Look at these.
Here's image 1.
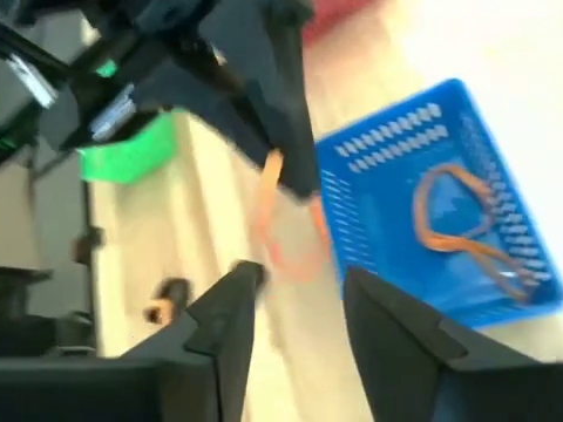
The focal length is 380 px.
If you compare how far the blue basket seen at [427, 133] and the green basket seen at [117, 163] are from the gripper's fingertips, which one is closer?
The blue basket

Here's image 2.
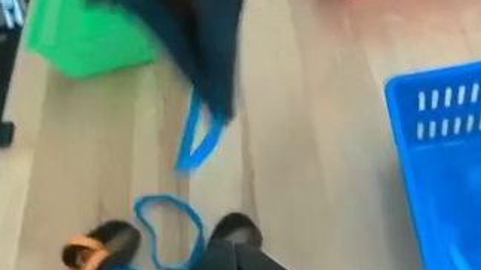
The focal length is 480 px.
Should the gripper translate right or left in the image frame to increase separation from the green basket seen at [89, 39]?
Right

